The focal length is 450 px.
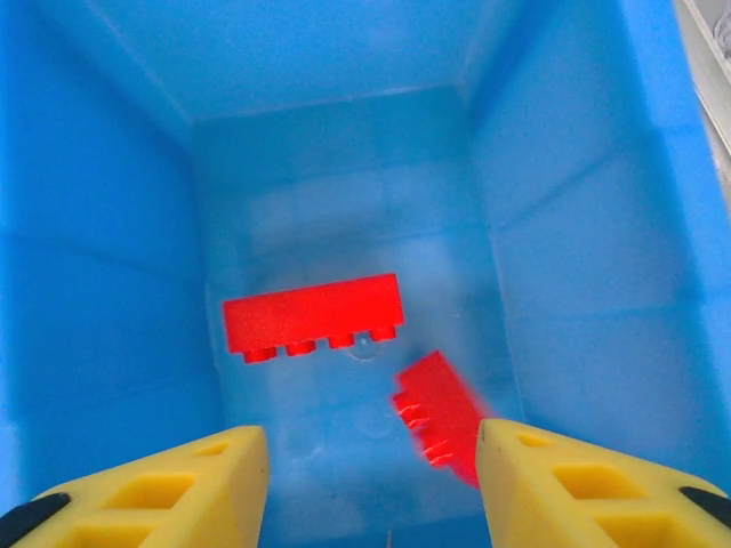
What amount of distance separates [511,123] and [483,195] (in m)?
0.041

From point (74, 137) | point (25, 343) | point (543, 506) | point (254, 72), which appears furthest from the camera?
point (254, 72)

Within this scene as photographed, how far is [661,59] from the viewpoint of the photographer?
93 mm

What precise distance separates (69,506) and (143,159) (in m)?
0.121

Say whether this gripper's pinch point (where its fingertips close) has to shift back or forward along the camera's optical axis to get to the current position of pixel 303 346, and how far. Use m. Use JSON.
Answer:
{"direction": "forward", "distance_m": 0.069}

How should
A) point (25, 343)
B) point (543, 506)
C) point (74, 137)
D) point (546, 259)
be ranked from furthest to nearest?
point (546, 259) > point (74, 137) > point (25, 343) > point (543, 506)

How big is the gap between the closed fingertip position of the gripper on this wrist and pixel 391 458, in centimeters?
10.2

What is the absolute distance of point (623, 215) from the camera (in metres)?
0.105

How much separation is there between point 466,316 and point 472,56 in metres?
0.106

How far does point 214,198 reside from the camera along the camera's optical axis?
196mm

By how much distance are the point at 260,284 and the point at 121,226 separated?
0.070 m

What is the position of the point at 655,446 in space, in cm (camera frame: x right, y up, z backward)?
(6.8, -4.1, -10.4)

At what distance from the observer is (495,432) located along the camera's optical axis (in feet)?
0.271

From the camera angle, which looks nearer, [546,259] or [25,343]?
[25,343]

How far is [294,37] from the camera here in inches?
6.13

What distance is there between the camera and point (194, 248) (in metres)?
0.185

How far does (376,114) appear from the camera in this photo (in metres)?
0.202

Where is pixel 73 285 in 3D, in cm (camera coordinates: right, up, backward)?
(-7.0, -0.3, -10.5)

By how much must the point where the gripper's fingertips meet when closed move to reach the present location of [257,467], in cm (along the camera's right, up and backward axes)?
(-2.2, -0.2, 0.8)

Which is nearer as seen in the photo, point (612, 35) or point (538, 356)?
point (612, 35)

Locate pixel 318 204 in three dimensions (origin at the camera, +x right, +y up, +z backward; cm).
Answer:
(-2.2, 3.1, -19.8)

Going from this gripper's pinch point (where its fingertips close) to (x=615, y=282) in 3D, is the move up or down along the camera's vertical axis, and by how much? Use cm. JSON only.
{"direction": "up", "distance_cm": 3.3}

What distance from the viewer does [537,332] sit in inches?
6.34

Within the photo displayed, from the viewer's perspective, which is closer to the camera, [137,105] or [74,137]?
[74,137]

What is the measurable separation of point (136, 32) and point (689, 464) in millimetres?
189

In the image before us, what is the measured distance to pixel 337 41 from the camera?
0.161 metres
